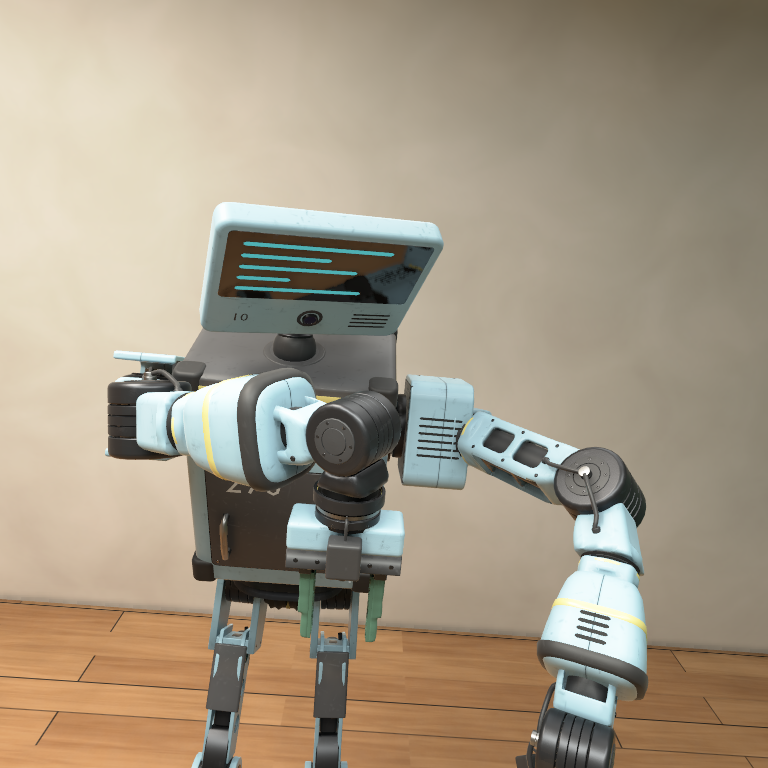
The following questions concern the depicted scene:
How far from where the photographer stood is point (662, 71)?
198.8 cm

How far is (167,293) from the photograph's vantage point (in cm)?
213.9

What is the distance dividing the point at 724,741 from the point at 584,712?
1880mm

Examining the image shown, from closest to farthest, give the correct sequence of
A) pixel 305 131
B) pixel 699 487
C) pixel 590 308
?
pixel 305 131, pixel 590 308, pixel 699 487

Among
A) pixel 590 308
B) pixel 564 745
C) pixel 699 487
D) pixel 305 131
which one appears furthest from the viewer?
pixel 699 487

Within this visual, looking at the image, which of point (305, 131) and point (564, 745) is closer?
point (564, 745)

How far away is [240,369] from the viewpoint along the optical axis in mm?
948

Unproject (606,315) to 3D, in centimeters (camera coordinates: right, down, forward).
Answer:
(79.0, -24.3, 217.9)

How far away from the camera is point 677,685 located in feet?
7.52

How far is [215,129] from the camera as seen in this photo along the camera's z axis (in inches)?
79.21

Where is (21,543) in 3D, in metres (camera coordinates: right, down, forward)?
(-1.397, 0.615, 2.364)

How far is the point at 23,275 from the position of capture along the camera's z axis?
6.948 feet

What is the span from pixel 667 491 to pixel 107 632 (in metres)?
2.18

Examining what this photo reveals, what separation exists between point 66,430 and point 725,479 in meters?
2.48

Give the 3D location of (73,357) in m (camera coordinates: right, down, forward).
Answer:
(-1.109, -0.095, 2.190)

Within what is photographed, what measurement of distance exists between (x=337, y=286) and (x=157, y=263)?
1.46m

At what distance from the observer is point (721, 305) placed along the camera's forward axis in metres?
2.18

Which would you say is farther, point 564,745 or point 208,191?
point 208,191

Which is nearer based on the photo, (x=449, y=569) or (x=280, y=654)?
(x=280, y=654)

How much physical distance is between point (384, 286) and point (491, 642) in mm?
1982

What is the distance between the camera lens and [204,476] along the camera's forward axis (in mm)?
1024

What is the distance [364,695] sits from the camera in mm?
2098

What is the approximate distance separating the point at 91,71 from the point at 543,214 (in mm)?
1545
